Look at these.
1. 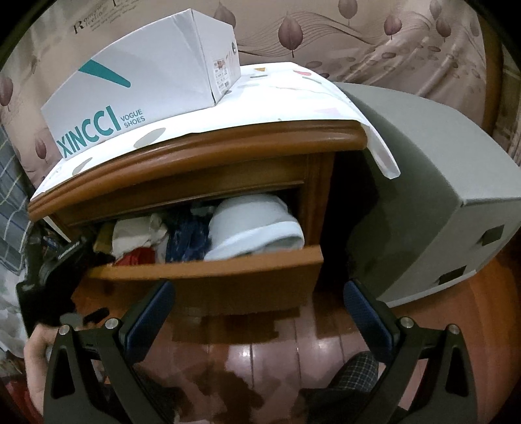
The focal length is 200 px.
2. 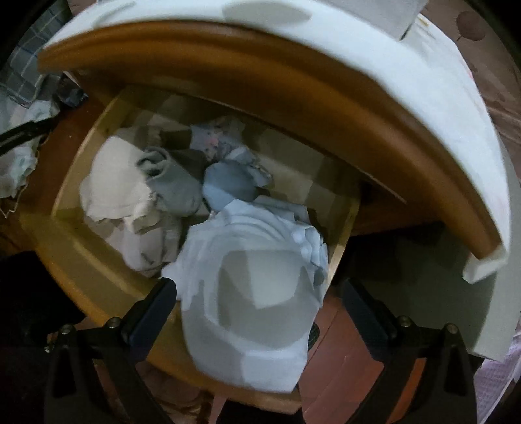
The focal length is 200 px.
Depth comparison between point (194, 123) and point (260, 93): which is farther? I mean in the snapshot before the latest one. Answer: point (260, 93)
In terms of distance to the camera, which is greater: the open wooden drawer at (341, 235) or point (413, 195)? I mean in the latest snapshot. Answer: the open wooden drawer at (341, 235)
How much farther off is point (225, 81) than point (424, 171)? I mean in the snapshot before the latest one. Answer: about 0.059 m
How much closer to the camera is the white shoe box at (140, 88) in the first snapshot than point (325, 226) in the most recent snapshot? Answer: 0.117 m
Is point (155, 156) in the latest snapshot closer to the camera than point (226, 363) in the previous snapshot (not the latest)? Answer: yes
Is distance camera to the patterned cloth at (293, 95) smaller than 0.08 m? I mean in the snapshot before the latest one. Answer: no
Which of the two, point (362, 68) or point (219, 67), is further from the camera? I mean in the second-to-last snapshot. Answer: point (362, 68)
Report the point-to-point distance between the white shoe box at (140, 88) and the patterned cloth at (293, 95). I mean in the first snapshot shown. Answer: about 0.160 m
